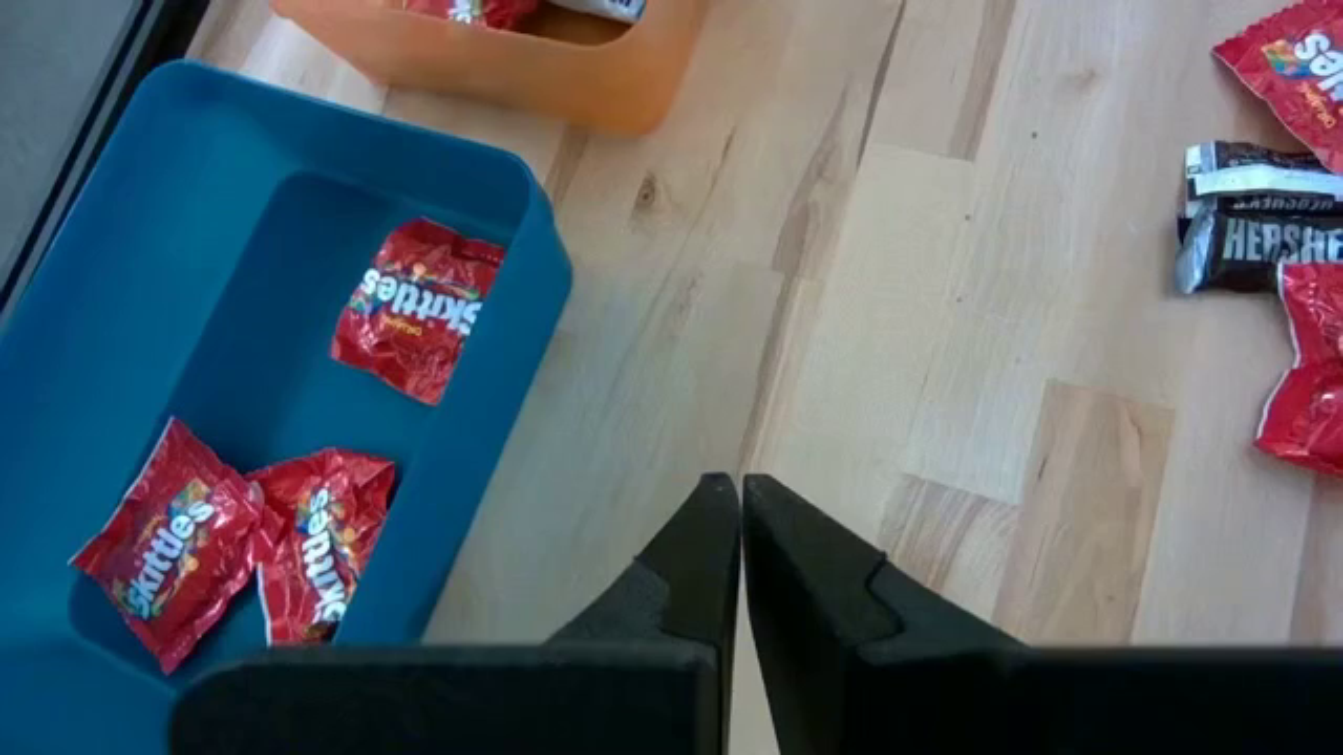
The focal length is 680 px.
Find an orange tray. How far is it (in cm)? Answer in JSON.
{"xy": [584, 70], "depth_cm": 25.3}
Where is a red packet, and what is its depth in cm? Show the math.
Position in the image: (179, 546)
Edges: (118, 607), (235, 472)
Apparent size = sqrt((235 - 118)**2 + (607 - 472)**2) = 179 px
Real size ~ 7.8 cm
Depth = focal length * real size / apparent size = 680 * 7.8 / 179 = 29.6 cm
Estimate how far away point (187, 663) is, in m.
0.29
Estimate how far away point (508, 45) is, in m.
0.25
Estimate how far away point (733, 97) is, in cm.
29.5
